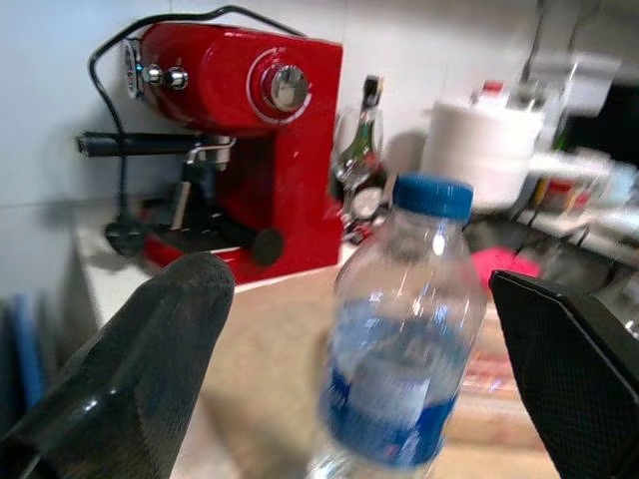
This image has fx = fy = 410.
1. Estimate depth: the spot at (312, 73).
Roughly 422 millimetres.
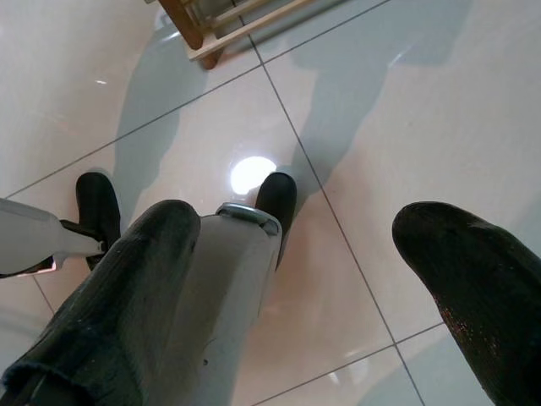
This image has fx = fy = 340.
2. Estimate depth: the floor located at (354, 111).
Roughly 584 millimetres.
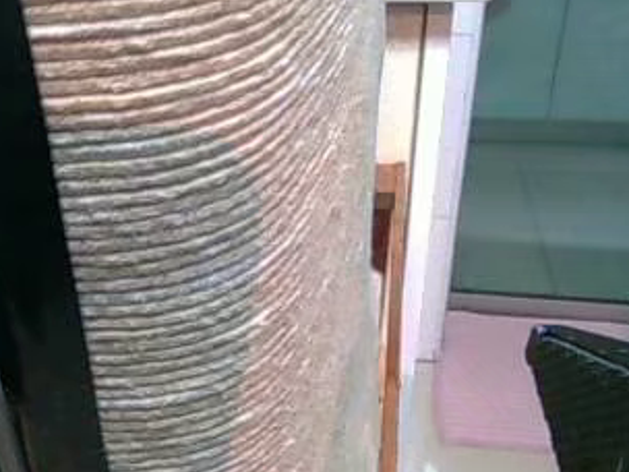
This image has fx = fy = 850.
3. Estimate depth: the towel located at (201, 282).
Roughly 79 millimetres.
